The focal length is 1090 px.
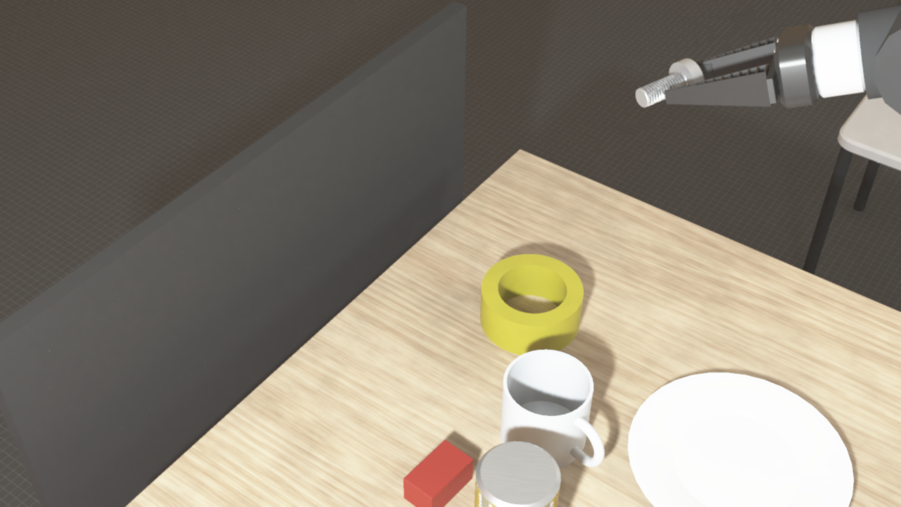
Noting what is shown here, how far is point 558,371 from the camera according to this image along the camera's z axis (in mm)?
1104

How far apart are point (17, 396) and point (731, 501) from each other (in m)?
0.68

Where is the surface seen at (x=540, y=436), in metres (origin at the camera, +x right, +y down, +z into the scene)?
(0.087, 0.175, 1.045)

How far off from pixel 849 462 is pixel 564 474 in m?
0.28

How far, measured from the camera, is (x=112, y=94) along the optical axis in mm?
3170

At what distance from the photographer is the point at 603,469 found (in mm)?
1082

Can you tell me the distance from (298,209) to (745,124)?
2.11m

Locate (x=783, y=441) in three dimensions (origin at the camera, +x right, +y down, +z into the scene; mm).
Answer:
(337, 190, 1104)

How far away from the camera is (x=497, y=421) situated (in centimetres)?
112.4

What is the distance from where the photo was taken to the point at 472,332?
121.7 centimetres

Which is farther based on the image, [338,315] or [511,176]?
[511,176]

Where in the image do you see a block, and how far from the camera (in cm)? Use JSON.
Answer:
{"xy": [438, 477], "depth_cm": 103.3}

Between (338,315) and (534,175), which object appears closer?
(338,315)

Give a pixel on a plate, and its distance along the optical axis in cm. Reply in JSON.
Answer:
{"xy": [736, 446], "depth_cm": 109.8}

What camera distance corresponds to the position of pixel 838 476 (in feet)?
3.48

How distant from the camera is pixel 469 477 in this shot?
106.5 cm

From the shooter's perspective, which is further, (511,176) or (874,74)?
(511,176)

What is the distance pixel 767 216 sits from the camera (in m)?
2.79

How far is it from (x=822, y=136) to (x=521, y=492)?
239.0 cm
